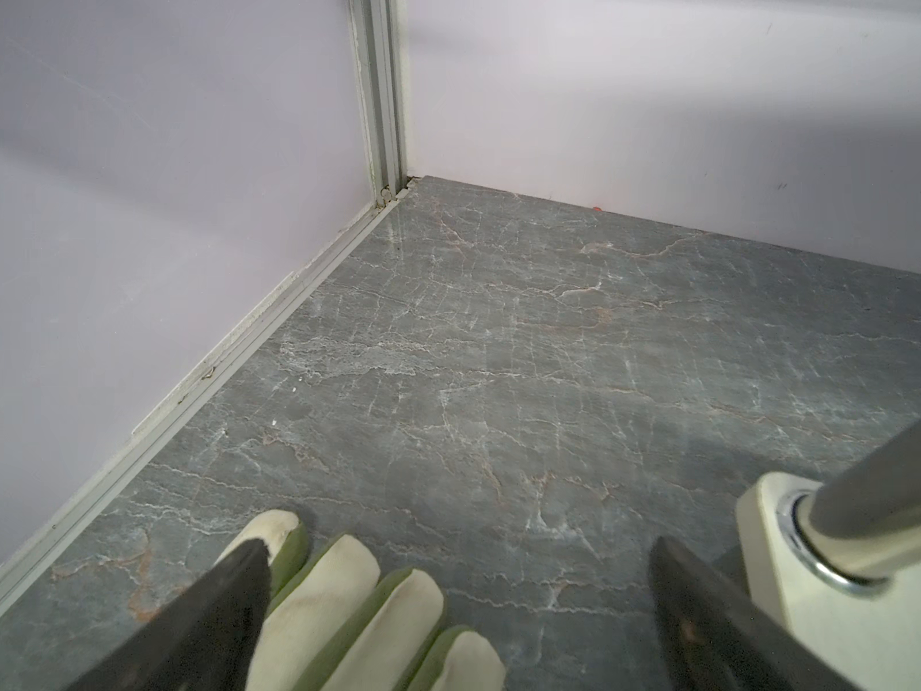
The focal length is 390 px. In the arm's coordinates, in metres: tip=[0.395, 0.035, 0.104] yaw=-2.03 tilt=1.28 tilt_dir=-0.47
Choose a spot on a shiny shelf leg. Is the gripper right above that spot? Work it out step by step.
Shiny shelf leg: at (910, 479)
Where the gripper would land: (446, 637)
Error right in the image ≈ 0.115 m
Error up in the image ≈ 0.012 m
Image right, in the arm's axes = (cos(yaw), sin(yaw)) = (cos(-2.03), sin(-2.03)) = (-0.443, -0.896)
Image up, in the arm's axes = (-sin(yaw), cos(yaw)) = (0.896, -0.443)
Move = error right * image right + error up * image up = 0.115 * (-0.443, -0.896) + 0.012 * (0.896, -0.443) = (-0.040, -0.108) m
New position = tip + move = (0.395, 0.035) + (-0.040, -0.108) = (0.355, -0.073) m
Length of the move = sqrt((-0.040)^2 + (-0.108)^2) = 0.115 m
Lined up (within 0.02 m)? 0.115 >= 0.02, so no
